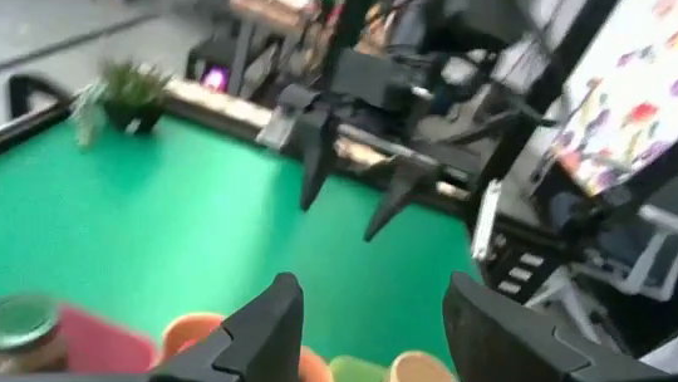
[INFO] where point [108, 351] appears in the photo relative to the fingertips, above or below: below
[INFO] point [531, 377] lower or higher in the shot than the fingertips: lower
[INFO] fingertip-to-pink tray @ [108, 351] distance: 30.6 centimetres
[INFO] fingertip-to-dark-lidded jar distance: 26.1 centimetres
